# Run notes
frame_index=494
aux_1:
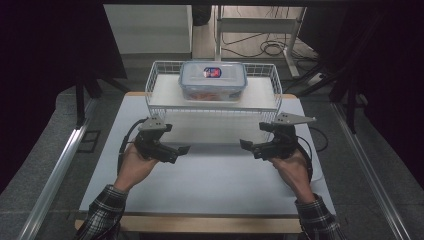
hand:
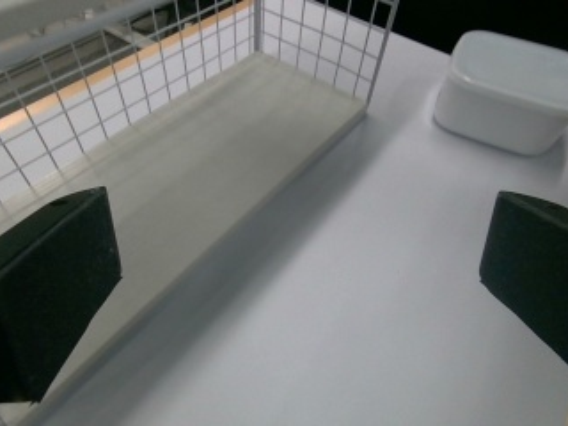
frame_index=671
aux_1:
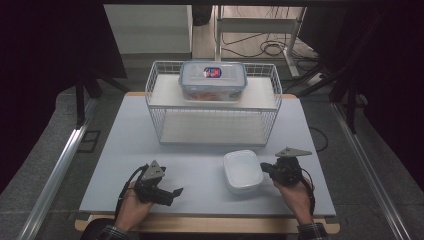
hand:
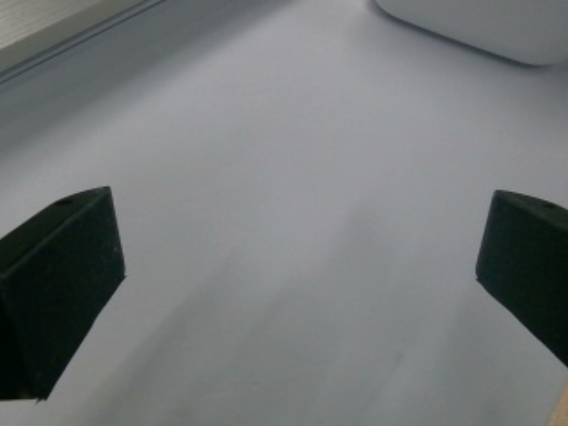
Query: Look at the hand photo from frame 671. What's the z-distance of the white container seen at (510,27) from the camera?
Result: 19.7 centimeters
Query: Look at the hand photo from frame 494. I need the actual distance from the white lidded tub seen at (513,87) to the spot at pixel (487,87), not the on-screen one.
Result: 2.2 centimeters
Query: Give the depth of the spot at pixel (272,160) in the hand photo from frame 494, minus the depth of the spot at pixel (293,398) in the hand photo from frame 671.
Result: 22.3 centimeters
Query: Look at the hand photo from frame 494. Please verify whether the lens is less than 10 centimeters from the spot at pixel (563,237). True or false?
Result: True
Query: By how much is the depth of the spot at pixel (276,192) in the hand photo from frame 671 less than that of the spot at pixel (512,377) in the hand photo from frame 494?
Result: 10.0 centimeters
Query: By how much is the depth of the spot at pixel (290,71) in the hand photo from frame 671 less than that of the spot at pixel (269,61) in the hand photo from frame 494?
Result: 24.7 centimeters
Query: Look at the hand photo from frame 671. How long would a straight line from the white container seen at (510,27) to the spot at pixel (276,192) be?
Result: 15.2 centimeters
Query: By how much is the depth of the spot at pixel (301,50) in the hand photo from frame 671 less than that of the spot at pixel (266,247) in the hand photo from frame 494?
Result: 10.0 centimeters
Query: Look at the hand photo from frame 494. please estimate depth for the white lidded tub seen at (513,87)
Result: 34.8 centimeters
